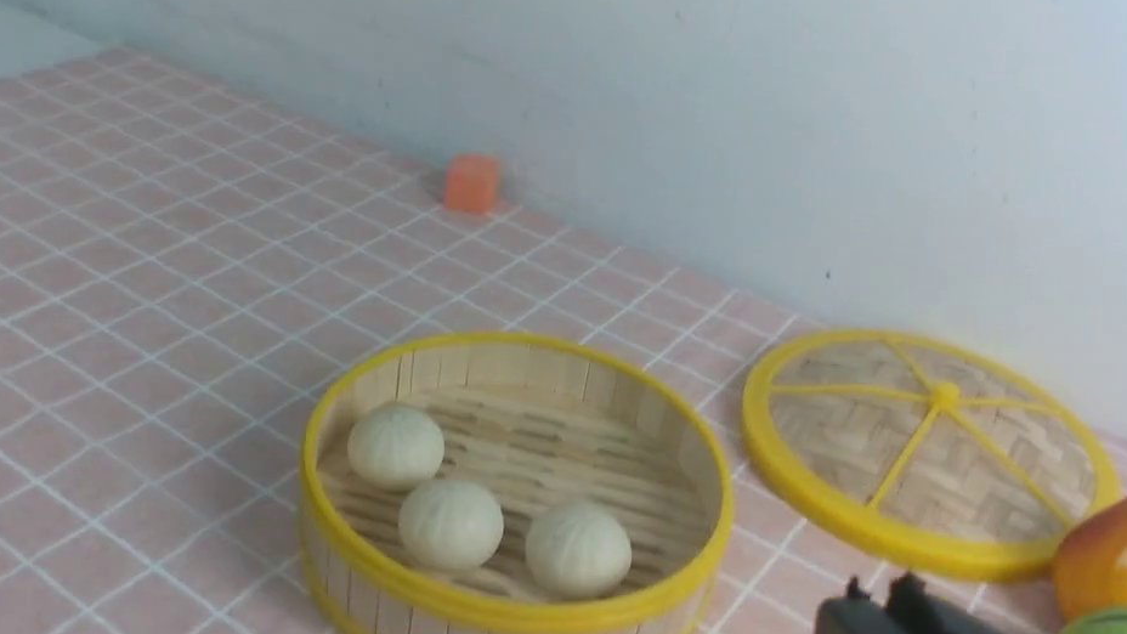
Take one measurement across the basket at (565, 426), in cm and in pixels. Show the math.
Actual size ~ 20.3 cm
Edges: (302, 492), (725, 545)
Size in the image = sqrt((725 - 302)**2 + (545 - 492)**2) = 426 px
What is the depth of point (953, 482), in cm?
62.8
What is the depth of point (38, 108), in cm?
101.1
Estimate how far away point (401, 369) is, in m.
0.63
